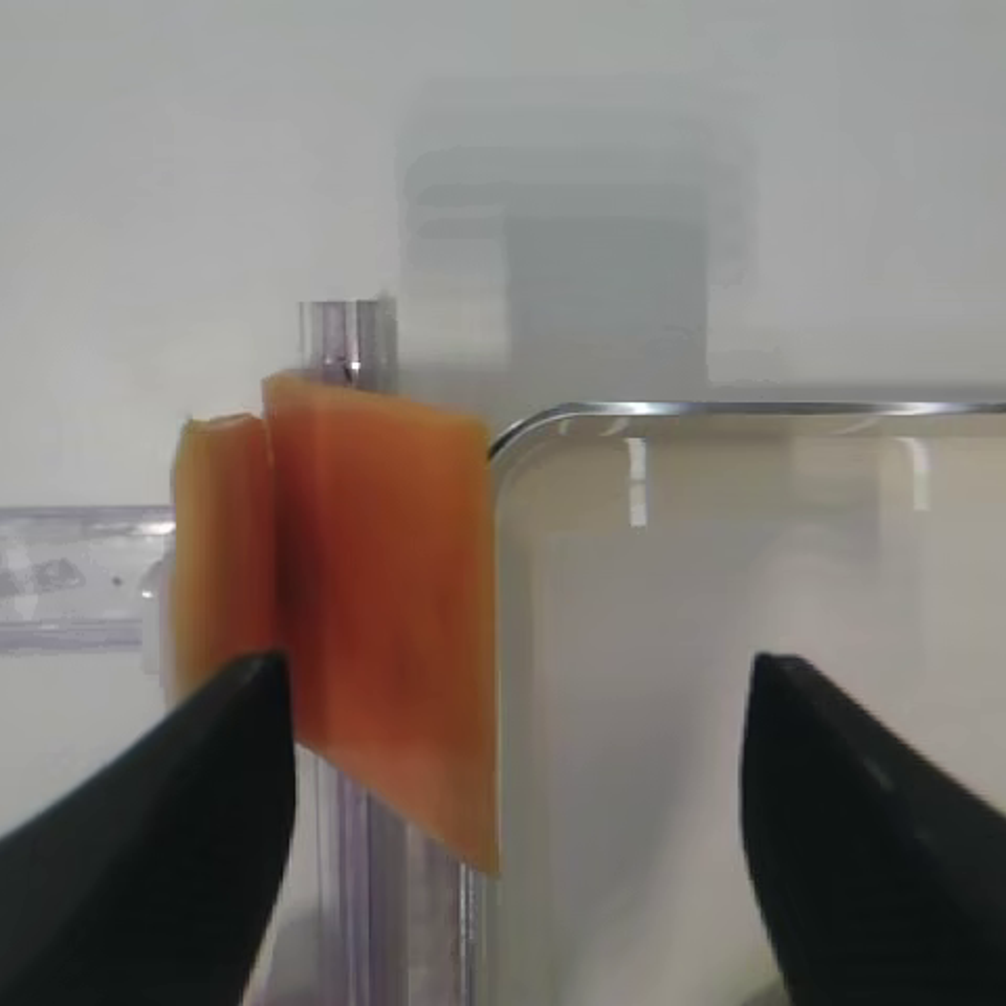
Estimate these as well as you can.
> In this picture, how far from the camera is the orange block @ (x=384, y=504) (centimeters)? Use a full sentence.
The orange block @ (x=384, y=504) appears at a camera distance of 19.2 cm.
